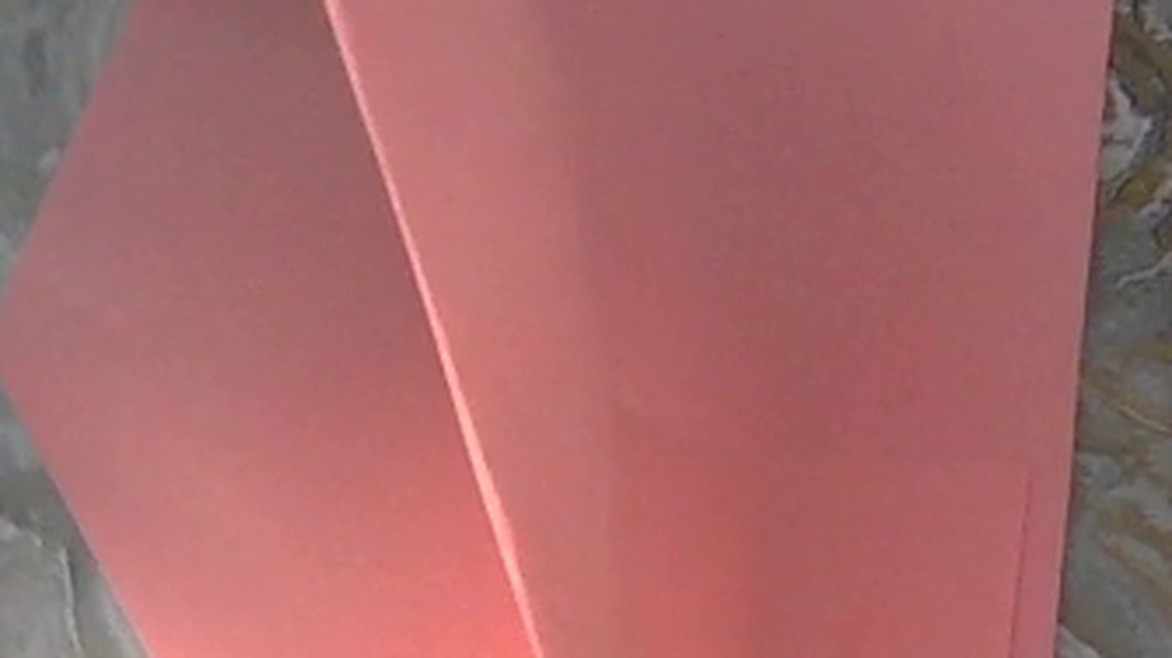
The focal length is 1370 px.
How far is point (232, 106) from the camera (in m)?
0.14
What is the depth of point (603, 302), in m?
0.12
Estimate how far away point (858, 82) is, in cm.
12.5
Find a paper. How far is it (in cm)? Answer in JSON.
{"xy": [610, 355], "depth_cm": 11.9}
